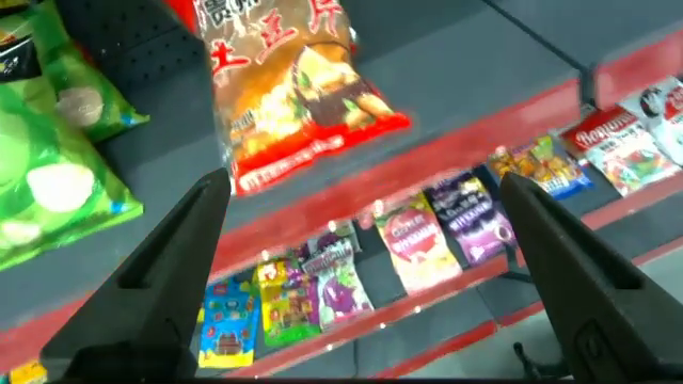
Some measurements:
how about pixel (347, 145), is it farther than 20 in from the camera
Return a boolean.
False
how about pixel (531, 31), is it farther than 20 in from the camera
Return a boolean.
False
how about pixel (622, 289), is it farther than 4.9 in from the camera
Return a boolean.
False
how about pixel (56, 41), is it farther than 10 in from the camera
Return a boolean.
True
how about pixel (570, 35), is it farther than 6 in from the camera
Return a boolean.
True
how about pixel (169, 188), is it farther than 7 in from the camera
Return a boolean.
True
